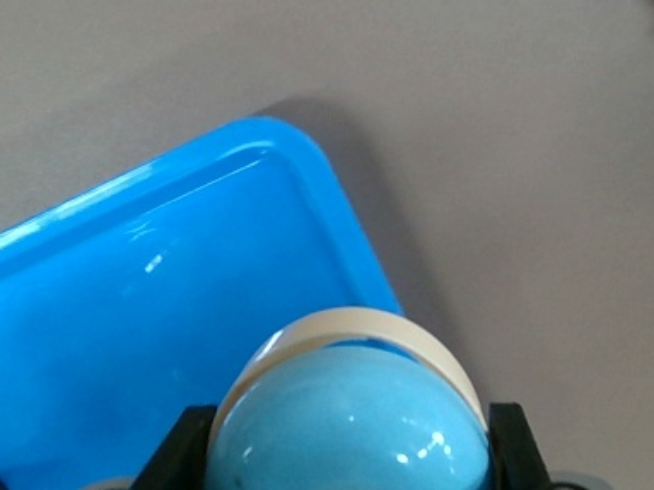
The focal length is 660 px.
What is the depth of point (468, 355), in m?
0.367
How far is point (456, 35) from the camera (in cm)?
32.6
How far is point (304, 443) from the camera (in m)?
0.118
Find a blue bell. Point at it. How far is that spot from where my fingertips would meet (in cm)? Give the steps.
Where the fingertips would meet: pixel (351, 431), depth ≈ 16.4 cm
Blue bell: pixel (349, 463), depth ≈ 11.6 cm
Forward = object depth - fingertip depth = 11.6 - 16.4 = -4.8 cm
Right of the fingertips ≈ 0.3 cm
Down from the fingertips ≈ -1.2 cm
Total distance = sqrt(forward^2 + right^2 + down^2) = sqrt((-4.8)^2 + 0.3^2 + (-1.2)^2) = 5.0 cm
